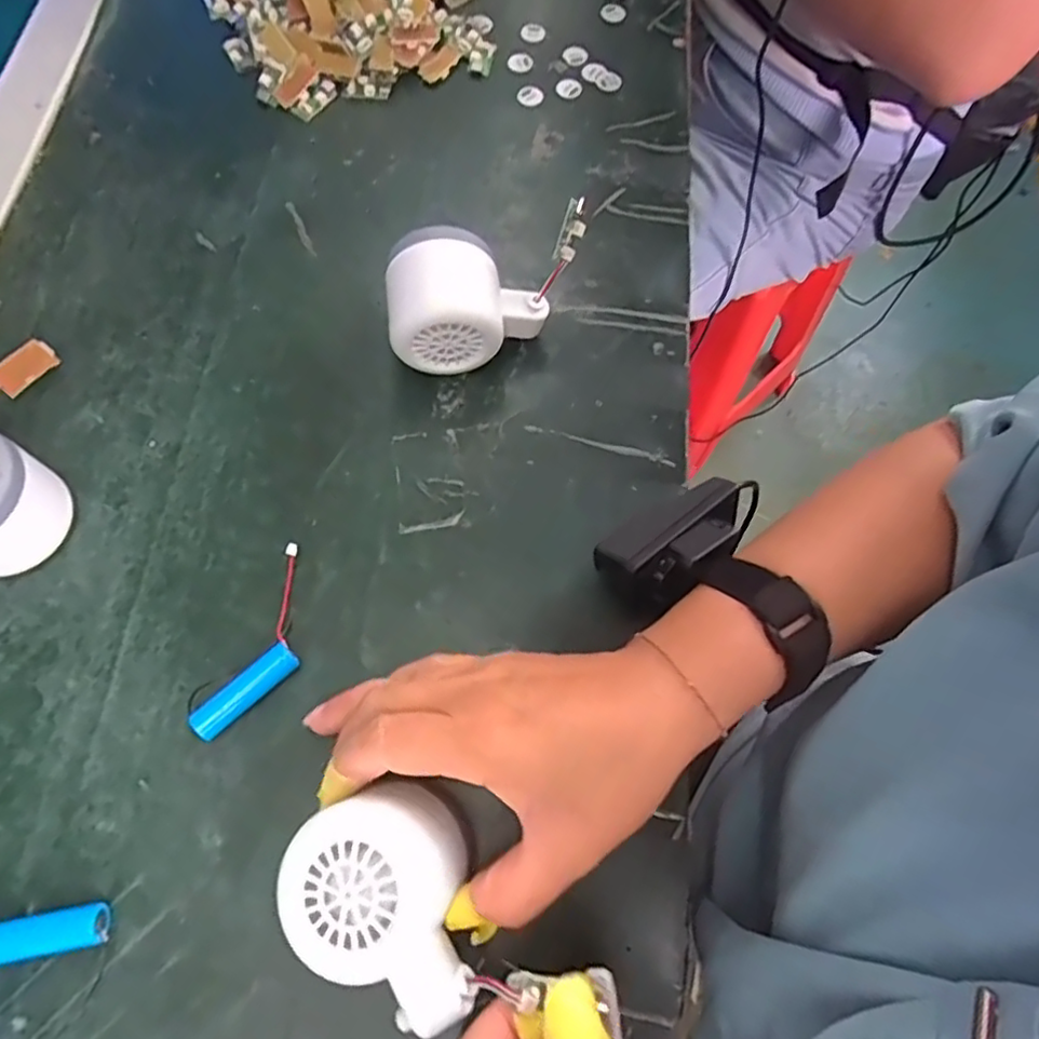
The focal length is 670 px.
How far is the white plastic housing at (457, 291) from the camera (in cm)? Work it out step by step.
Opposite edges: (386, 306), (549, 306)
True size ~ 8.7 cm
Size in pixels = 549 - 386 = 163 px
Depth = focal length * true size / size in pixels = 670 * 8.7 / 163 = 35.8 cm
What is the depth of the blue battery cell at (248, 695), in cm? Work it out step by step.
Opposite edges: (194, 732), (292, 651)
True size ~ 5.8 cm
Size in pixels = sqrt((292 - 194)**2 + (732 - 651)**2) = 127 px
Depth = focal length * true size / size in pixels = 670 * 5.8 / 127 = 30.6 cm
